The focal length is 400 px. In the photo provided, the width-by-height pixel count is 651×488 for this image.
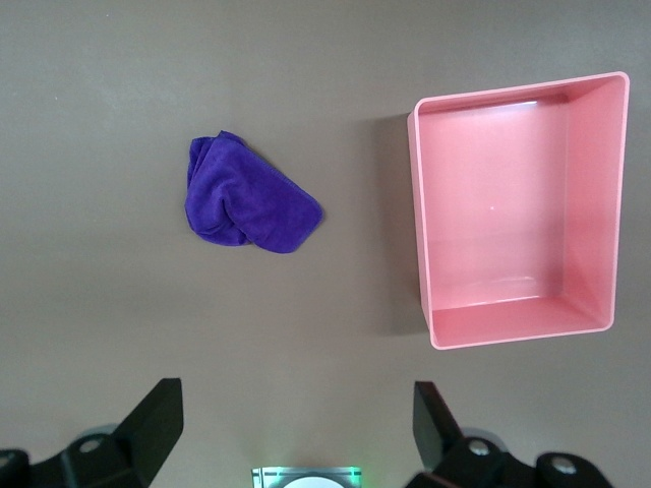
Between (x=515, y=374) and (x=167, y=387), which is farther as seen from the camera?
(x=515, y=374)

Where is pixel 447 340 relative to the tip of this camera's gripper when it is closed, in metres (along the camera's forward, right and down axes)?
(0.371, 0.173, 0.069)

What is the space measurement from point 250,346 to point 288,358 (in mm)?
65

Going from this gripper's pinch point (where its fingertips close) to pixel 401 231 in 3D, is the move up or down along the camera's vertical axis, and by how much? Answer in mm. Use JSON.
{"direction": "up", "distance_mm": 81}

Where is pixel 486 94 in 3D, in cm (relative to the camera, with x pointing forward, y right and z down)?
(46.5, 18.9, -18.1)

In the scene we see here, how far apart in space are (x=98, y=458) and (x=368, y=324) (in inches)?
21.67

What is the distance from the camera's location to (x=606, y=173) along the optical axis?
48.8 centimetres

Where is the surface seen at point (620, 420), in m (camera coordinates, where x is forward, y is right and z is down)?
(0.672, 0.505, 0.301)

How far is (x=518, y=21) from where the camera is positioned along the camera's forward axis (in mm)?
514

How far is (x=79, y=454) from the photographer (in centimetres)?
10.0

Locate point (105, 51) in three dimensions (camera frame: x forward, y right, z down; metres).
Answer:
(0.529, -0.302, -0.264)

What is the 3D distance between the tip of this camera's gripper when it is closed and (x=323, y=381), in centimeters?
52.4

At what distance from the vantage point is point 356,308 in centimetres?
62.4

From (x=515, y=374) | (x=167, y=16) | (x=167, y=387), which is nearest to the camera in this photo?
(x=167, y=387)

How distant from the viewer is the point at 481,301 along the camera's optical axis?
615 millimetres

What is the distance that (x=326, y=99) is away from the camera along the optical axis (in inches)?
21.37

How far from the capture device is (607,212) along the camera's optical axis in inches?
19.52

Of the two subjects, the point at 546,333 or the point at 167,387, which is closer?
the point at 167,387

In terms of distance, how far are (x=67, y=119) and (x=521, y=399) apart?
83.3 cm

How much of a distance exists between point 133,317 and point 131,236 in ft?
0.45

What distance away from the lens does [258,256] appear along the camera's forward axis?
0.60 meters

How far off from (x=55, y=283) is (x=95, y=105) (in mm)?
286

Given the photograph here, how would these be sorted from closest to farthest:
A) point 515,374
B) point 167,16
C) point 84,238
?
point 167,16 < point 84,238 < point 515,374

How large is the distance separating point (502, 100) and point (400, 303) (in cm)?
32.4

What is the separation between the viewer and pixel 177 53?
52.9cm

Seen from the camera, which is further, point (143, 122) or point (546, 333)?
point (143, 122)

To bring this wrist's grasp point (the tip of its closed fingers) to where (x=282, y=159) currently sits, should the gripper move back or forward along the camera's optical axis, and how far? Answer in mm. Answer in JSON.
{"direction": "forward", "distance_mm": 402}
